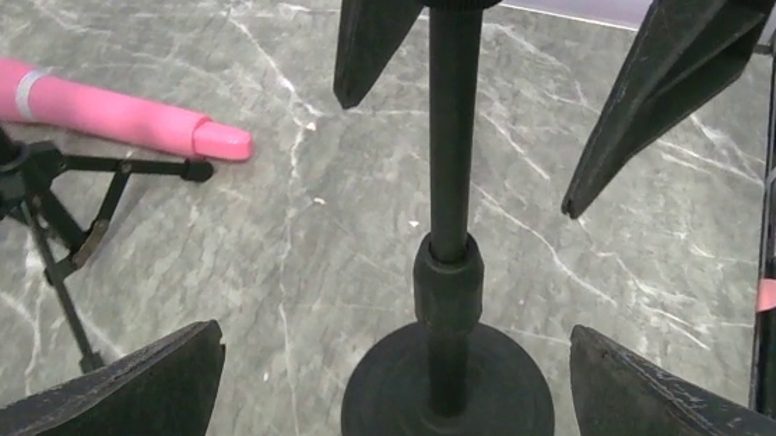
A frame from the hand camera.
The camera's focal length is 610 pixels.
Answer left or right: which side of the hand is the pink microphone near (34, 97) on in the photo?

left

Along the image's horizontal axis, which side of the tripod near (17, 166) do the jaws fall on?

right

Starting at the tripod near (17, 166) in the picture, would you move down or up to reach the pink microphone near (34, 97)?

up

